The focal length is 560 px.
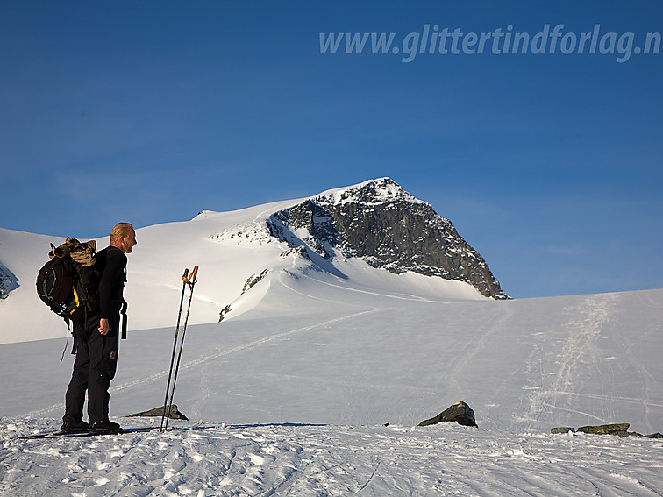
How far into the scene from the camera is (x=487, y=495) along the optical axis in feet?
12.9

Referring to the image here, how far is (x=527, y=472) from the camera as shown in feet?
15.5

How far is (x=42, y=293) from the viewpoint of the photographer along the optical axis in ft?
18.1

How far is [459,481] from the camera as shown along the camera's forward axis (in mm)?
4298

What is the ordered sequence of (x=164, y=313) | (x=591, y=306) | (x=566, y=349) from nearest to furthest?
(x=566, y=349), (x=591, y=306), (x=164, y=313)

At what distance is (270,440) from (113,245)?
2580mm

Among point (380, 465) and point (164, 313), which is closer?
point (380, 465)

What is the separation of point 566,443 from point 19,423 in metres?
6.35

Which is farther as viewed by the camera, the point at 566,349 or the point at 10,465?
the point at 566,349

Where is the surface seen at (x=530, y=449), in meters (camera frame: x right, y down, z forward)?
(2.16, 2.18, 6.15)

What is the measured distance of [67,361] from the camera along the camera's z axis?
70.0 ft

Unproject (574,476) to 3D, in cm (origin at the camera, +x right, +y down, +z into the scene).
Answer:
(197, 185, 459)

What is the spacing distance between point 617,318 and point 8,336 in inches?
2487

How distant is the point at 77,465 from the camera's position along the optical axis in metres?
4.13

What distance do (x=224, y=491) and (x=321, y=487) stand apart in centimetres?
68

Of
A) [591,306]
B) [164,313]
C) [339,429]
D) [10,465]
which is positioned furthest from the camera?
[164,313]

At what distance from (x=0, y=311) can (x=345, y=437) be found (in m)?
74.9

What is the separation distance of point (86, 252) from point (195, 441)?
2.13 metres

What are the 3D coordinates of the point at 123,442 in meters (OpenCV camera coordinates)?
(-1.85, 1.73, 5.01)

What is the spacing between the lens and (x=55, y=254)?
5486 mm

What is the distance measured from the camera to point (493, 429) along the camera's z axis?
1329cm

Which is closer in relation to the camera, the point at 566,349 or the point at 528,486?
the point at 528,486

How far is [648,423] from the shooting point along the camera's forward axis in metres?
14.2
